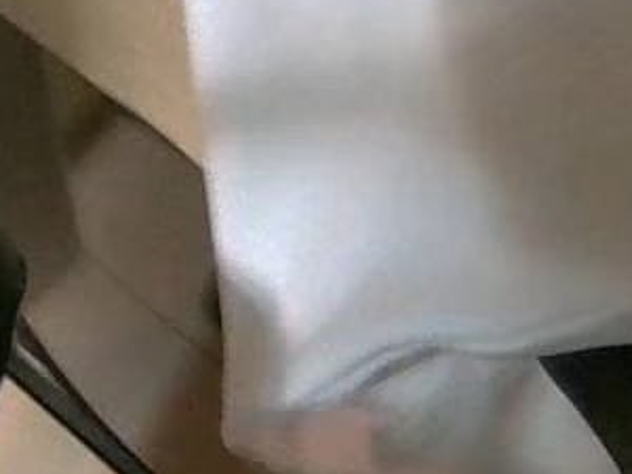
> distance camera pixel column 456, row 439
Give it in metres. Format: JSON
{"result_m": 0.110}
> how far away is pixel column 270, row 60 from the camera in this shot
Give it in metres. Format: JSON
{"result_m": 0.087}
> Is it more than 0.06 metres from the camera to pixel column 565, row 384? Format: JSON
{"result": true}
